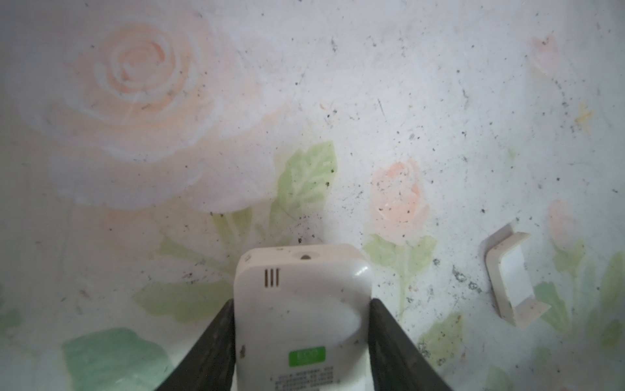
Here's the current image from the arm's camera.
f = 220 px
Query: If I'm looking through this camera, how far away is the point at <398, 310>? Reply in plain English.
Result: Its depth is about 13.8 cm.
Query: how far the point at <461, 97> from the point at <194, 107>
Reply in plain English.
Result: Straight line: 17.1 cm.
Query: Identify whichever of the point at <530, 35> and the point at <194, 107> lies farther from the camera. Reply in plain English.
Result: The more distant is the point at <530, 35>.
